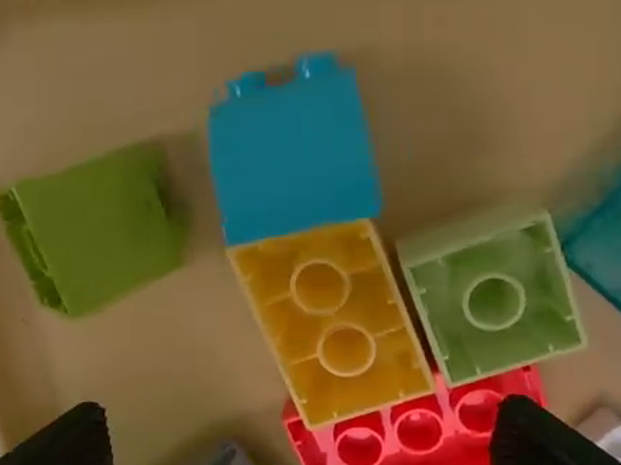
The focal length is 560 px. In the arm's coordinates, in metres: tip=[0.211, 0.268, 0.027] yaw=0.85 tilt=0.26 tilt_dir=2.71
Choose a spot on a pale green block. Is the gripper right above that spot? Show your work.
Pale green block: at (455, 276)
Going straight down, the gripper lands at: (314, 338)
Offset right in the picture: about 0.032 m
Offset up in the picture: about 0.015 m
Picture right, in the arm's axes = (cos(yaw), sin(yaw)) = (cos(0.85), sin(0.85)) = (0.660, 0.751)
Picture up, in the arm's axes = (-sin(yaw), cos(yaw)) = (-0.751, 0.660)
Move = offset right * picture right + offset up * picture up = 0.032 * (0.660, 0.751) + 0.015 * (-0.751, 0.660) = (0.010, 0.034) m
New position = tip + move = (0.211, 0.268) + (0.010, 0.034) = (0.221, 0.302) m
Length of the move = sqrt(0.010^2 + 0.034^2) = 0.035 m
Lined up (within 0.02 m)? 0.035 >= 0.02, so no
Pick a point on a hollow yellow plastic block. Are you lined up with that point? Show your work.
Hollow yellow plastic block: at (315, 285)
Going straight down, the gripper lands at: (314, 338)
Offset right in the picture: about 0.000 m
Offset up in the picture: about 0.012 m
Picture right, in the arm's axes = (cos(yaw), sin(yaw)) = (cos(0.85), sin(0.85)) = (0.660, 0.751)
Picture up, in the arm's axes = (-sin(yaw), cos(yaw)) = (-0.751, 0.660)
Move = offset right * picture right + offset up * picture up = 0.000 * (0.660, 0.751) + 0.012 * (-0.751, 0.660) = (-0.009, 0.008) m
New position = tip + move = (0.211, 0.268) + (-0.009, 0.008) = (0.202, 0.276) m
Length of the move = sqrt((-0.009)^2 + 0.008^2) = 0.012 m
Lined up (within 0.02 m)? 0.012 < 0.02, so yes
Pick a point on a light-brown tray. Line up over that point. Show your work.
Light-brown tray: at (118, 7)
Going straight down, the gripper lands at: (314, 338)
Offset right in the picture: about -0.052 m
Offset up in the picture: about 0.078 m
Picture right, in the arm's axes = (cos(yaw), sin(yaw)) = (cos(0.85), sin(0.85)) = (0.660, 0.751)
Picture up, in the arm's axes = (-sin(yaw), cos(yaw)) = (-0.751, 0.660)
Move = offset right * picture right + offset up * picture up = -0.052 * (0.660, 0.751) + 0.078 * (-0.751, 0.660) = (-0.093, 0.012) m
New position = tip + move = (0.211, 0.268) + (-0.093, 0.012) = (0.118, 0.280) m
Length of the move = sqrt((-0.093)^2 + 0.012^2) = 0.094 m
Already lined up (within 0.02 m)? 0.094 >= 0.02, so no
